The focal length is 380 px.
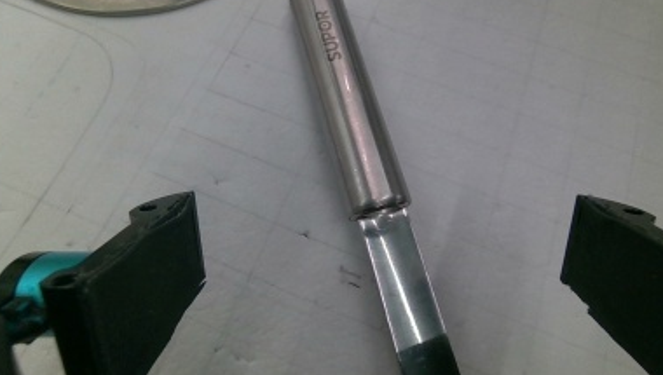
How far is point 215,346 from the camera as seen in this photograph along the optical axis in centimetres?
12.2

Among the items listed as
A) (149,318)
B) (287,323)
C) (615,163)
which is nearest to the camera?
(149,318)

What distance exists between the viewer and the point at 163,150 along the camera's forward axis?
0.144 meters

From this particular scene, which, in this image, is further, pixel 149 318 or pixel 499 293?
pixel 499 293

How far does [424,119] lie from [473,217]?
0.043 meters

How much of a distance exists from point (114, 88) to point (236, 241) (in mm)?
82

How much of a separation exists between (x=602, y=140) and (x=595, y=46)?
0.155 ft

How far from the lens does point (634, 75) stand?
0.520 ft

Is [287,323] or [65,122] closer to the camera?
[287,323]

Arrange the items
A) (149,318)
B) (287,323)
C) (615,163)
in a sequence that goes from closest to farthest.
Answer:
(149,318)
(287,323)
(615,163)

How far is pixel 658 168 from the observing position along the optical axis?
144 millimetres

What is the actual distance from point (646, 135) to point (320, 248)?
5.51 inches

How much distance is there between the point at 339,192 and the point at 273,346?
5.6cm

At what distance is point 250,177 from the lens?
0.462 ft

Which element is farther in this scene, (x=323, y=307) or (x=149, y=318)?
(x=323, y=307)

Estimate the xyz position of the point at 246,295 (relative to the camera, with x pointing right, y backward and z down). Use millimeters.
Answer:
(-28, -127, 36)

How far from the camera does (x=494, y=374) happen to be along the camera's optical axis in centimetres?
12.0

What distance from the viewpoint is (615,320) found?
78 millimetres

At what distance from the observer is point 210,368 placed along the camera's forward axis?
0.393 feet

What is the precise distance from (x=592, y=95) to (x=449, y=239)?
91 mm

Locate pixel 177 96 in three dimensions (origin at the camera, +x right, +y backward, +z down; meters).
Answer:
(-0.061, -0.152, -0.036)

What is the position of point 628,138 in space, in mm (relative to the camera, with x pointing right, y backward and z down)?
(121, -148, -20)

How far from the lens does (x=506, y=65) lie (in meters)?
0.159
